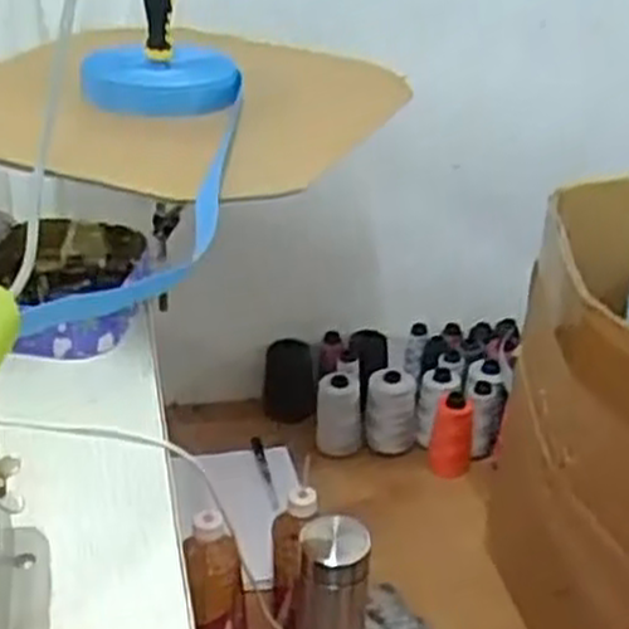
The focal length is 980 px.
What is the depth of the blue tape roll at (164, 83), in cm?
84.5
